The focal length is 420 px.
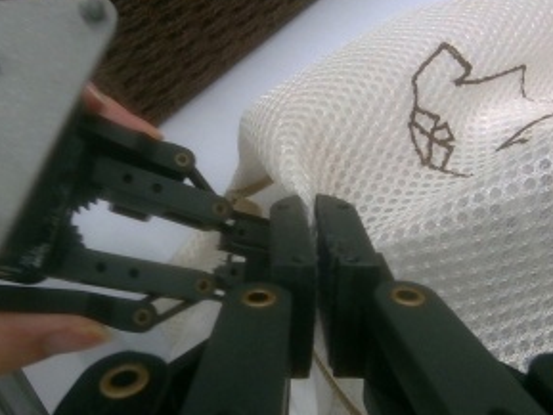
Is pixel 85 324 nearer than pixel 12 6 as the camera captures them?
No

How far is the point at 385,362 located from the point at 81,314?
0.07 meters

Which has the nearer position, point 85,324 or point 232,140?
point 85,324

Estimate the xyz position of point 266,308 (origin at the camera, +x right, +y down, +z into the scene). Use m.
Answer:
(-0.002, 0.020, 0.083)

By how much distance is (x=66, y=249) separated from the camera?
0.356 feet

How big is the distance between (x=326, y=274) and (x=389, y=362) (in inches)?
1.15

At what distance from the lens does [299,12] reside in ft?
1.19

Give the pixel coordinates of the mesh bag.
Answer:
(479,192)

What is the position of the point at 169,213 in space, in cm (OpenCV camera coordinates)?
(-3.9, 0.2, 15.2)

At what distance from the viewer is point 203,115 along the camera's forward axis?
1.051ft

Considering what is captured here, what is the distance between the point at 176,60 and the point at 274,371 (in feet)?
0.91

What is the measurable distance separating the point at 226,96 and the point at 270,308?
269mm

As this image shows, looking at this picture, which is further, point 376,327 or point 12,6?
point 376,327

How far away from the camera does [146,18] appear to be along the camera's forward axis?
0.27 meters

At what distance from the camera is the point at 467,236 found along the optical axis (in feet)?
0.45

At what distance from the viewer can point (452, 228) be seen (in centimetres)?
13.5

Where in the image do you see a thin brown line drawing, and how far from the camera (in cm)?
(416,109), 17.5 cm

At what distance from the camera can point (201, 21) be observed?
0.30m

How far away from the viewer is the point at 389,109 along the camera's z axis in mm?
170
